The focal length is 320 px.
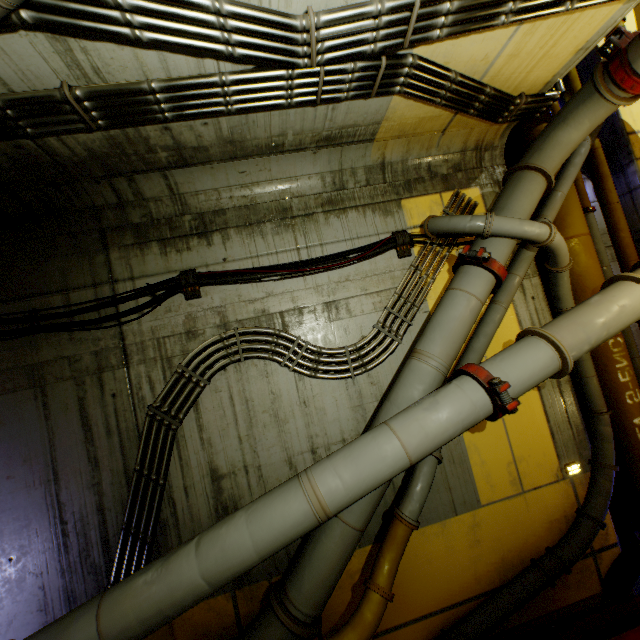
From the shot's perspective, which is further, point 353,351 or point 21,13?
point 353,351

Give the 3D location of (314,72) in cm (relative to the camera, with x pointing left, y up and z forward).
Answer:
(5, 228, 295)

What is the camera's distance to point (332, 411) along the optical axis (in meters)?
4.29

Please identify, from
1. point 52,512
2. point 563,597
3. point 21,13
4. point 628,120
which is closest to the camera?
point 21,13

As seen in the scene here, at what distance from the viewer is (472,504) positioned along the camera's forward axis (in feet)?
14.4

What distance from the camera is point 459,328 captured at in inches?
152

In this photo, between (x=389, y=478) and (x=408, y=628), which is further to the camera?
(x=408, y=628)

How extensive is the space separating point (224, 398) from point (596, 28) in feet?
19.2

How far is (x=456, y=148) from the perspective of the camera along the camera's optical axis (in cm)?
485

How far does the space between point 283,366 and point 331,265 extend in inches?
60.1

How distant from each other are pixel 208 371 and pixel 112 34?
128 inches

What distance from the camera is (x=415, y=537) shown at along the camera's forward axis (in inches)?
167

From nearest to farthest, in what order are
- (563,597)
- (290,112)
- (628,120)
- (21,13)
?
(21,13)
(290,112)
(563,597)
(628,120)

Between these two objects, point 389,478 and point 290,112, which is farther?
point 290,112

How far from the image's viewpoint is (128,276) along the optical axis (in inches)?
164

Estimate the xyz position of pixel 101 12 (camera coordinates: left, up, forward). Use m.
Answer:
(1.43, 2.01, 2.09)

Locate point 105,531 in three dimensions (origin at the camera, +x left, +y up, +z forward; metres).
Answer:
(2.55, -2.51, 3.80)

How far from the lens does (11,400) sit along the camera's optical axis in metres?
3.84

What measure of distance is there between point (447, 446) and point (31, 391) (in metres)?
5.36

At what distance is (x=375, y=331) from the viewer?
4.41 m

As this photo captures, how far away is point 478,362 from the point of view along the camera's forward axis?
4223mm

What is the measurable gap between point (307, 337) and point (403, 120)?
10.1 feet

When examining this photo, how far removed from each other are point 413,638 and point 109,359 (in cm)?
524
